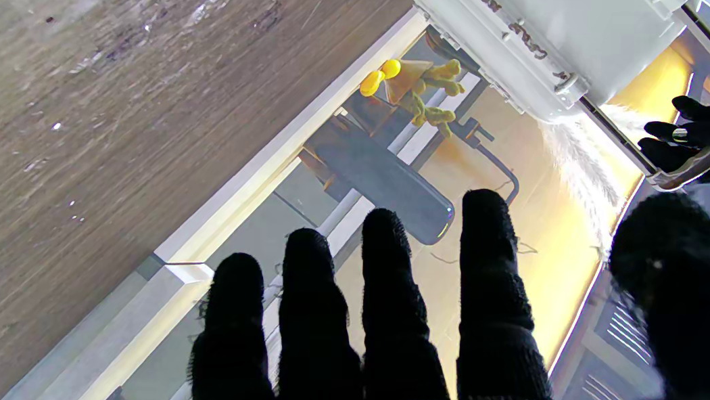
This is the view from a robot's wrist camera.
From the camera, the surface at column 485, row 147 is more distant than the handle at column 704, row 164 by 24 centimetres.
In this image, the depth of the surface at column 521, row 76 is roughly 34 centimetres.
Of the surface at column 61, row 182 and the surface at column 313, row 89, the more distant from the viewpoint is the surface at column 313, row 89.
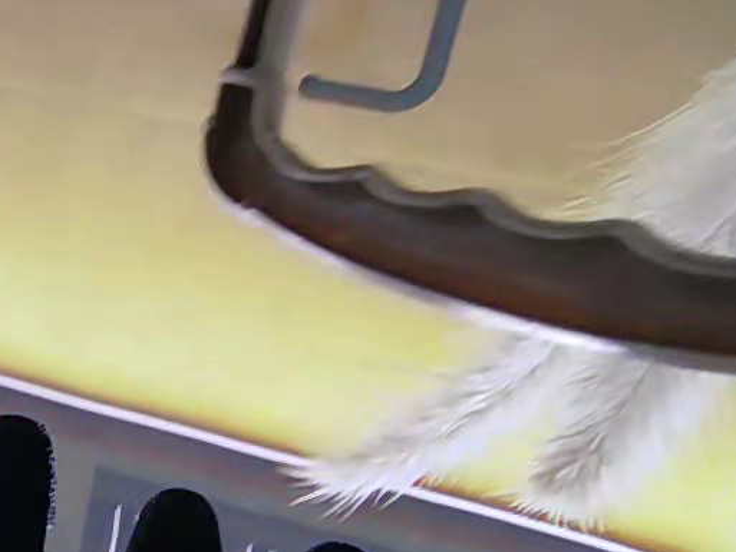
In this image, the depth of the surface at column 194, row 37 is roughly 39 centimetres.
